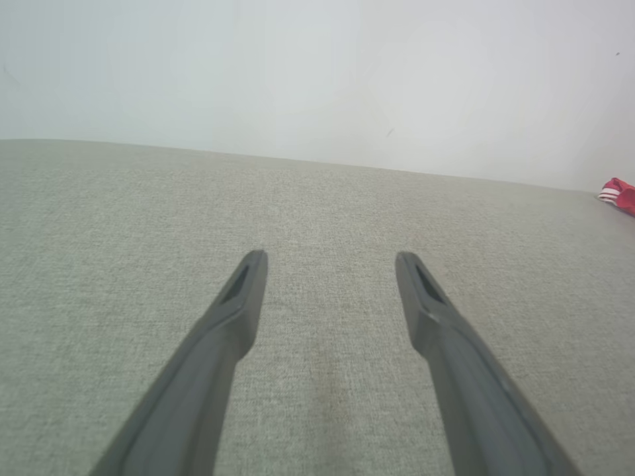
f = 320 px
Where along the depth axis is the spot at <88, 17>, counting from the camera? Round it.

17 in

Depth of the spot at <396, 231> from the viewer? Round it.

11 in

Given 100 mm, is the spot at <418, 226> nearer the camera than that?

no

